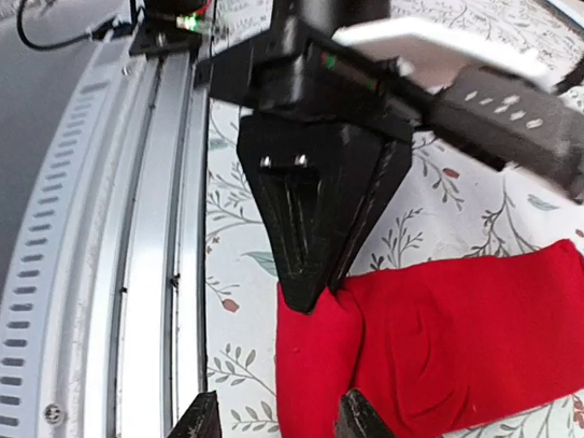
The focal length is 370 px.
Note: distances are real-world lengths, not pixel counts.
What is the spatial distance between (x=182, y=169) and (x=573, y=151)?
207mm

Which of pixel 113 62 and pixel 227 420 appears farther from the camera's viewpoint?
pixel 113 62

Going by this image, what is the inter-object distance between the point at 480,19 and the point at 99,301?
18.50 inches

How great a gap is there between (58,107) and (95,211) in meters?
0.143

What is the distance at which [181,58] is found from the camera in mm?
300

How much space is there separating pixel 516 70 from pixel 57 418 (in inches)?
8.84

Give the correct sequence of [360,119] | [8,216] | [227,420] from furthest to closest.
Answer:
1. [8,216]
2. [227,420]
3. [360,119]

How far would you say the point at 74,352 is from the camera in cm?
15.4

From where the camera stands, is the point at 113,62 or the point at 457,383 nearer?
the point at 457,383

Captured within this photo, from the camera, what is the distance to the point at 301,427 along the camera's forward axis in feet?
0.392

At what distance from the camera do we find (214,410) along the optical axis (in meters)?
0.087

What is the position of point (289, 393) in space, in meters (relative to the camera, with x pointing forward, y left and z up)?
(0.129, 0.000, -0.066)

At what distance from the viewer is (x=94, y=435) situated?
13.2 cm

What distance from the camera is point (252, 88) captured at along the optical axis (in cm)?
11.8

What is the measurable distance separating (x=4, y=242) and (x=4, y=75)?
27.4 centimetres

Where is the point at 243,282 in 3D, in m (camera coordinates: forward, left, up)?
(0.179, 0.024, -0.032)

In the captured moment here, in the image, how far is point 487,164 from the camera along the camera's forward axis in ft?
0.367

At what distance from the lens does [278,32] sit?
10.4cm

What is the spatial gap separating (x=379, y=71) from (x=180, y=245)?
13.3 centimetres

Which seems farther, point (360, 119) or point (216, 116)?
point (216, 116)

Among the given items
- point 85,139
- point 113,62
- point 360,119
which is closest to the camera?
point 360,119

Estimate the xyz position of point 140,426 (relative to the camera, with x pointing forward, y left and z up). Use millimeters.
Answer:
(138, 67, -94)

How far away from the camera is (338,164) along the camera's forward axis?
0.400ft
